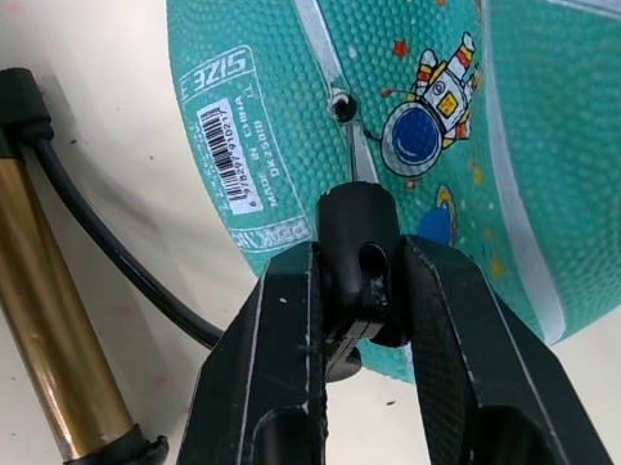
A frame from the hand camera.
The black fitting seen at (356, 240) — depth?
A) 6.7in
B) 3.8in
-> B) 3.8in
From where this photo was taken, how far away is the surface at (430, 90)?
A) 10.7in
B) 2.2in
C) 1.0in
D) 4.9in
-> D) 4.9in
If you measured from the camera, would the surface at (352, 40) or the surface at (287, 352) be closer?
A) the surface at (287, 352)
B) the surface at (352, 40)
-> A) the surface at (287, 352)
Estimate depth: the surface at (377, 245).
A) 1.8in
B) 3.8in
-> B) 3.8in
